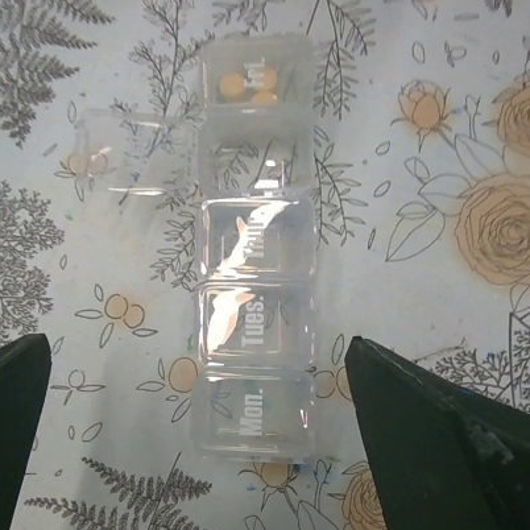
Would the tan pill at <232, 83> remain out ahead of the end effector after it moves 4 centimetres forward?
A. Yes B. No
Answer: A. Yes
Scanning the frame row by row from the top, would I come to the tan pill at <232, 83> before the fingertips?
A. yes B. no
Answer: A. yes
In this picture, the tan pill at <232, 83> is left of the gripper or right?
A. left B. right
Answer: B. right
